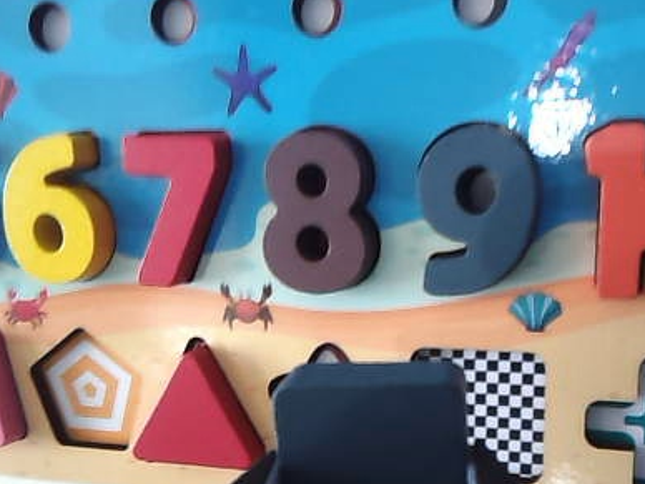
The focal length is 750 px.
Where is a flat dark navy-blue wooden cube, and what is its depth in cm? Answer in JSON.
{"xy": [373, 456], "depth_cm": 11.0}
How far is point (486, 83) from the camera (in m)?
0.181
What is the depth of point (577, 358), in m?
0.189
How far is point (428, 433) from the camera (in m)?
0.109
